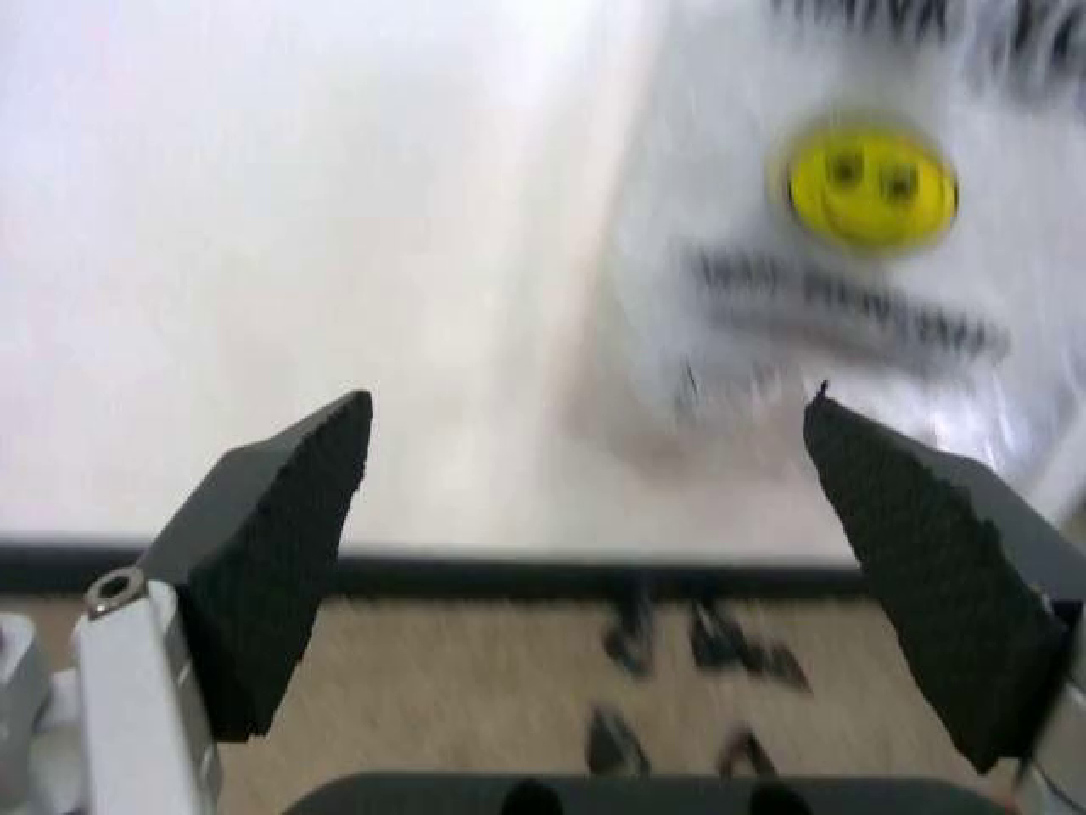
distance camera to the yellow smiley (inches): 14.2
